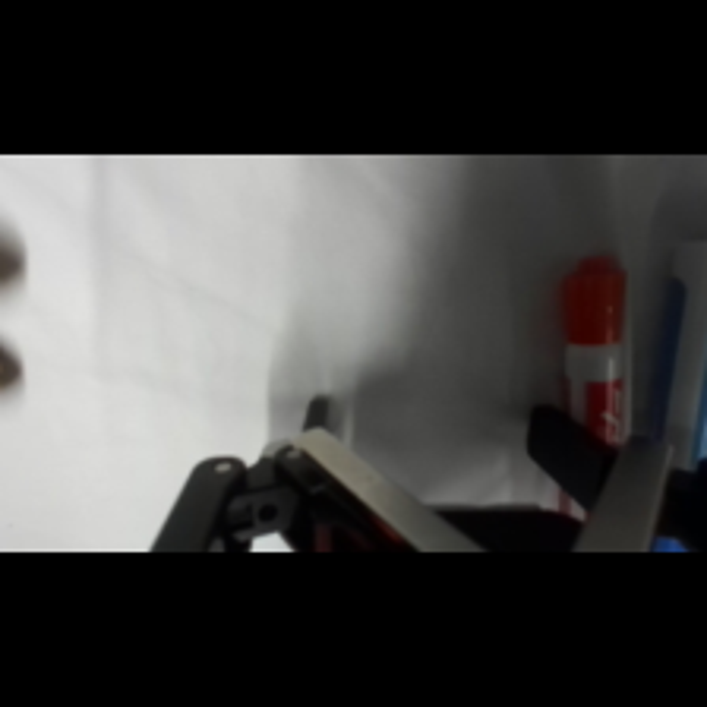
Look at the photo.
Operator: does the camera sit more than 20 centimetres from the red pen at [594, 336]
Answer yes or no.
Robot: No
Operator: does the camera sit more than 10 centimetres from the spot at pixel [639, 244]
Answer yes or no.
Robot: Yes
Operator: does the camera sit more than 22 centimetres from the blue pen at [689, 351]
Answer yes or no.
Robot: No
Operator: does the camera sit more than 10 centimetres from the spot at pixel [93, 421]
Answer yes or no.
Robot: Yes
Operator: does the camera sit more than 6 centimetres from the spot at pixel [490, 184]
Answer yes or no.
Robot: Yes
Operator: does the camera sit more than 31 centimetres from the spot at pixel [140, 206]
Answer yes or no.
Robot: No
